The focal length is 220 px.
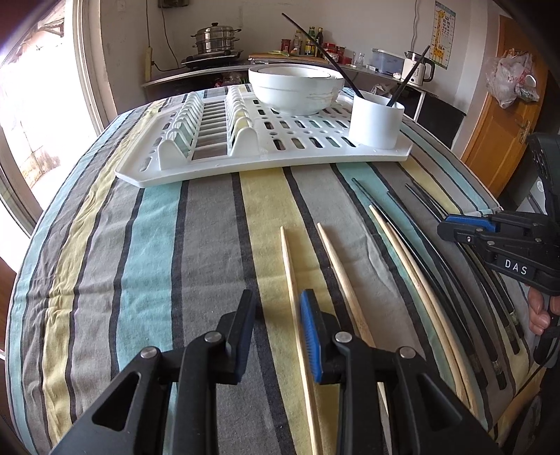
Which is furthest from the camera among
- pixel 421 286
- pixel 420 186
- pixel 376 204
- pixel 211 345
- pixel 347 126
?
pixel 347 126

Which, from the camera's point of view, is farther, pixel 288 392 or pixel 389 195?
pixel 389 195

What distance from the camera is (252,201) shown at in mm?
181

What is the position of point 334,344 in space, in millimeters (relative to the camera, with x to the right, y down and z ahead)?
(21, 39, 72)

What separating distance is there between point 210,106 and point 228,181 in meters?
0.254

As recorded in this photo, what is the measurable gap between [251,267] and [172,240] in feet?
0.224

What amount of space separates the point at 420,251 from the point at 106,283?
259mm

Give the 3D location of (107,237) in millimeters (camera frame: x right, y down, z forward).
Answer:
(-155, -3, 154)

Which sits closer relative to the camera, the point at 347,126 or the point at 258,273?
the point at 258,273

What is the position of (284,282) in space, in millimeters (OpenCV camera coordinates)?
(5, 27, 137)

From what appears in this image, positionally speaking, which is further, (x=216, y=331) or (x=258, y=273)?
(x=258, y=273)

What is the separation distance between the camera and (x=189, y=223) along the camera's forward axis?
165mm

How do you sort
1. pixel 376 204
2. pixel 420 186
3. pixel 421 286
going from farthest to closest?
pixel 420 186, pixel 376 204, pixel 421 286

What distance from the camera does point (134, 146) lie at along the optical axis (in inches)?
9.01

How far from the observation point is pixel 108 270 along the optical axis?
13.5cm

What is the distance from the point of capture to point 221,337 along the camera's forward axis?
3.08 inches

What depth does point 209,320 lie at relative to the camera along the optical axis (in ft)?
0.392

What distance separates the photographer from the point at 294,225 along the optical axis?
167 mm

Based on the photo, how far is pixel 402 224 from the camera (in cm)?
17.2

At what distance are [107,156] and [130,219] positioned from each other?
19.7cm

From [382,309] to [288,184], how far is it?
134 mm

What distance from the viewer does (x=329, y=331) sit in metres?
0.080

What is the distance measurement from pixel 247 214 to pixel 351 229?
0.276 feet
